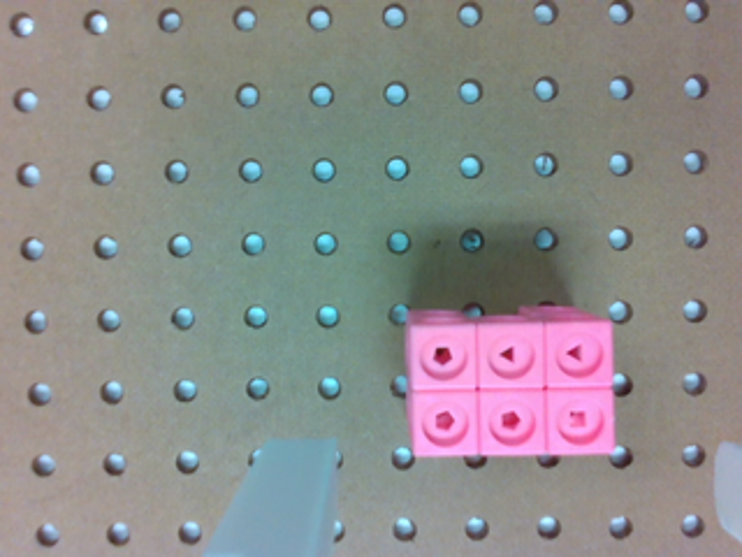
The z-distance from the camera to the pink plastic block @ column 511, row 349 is 0.21 metres.
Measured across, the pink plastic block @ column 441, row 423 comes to 0.02 metres.
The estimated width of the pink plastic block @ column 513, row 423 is 0.02 metres.
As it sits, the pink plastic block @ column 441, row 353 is 0.04 metres tall.
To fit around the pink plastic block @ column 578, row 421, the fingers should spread 0.02 metres.
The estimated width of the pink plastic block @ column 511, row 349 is 0.02 metres.
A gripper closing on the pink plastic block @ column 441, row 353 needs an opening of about 0.02 metres.
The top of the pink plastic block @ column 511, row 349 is 0.04 metres above the tabletop.
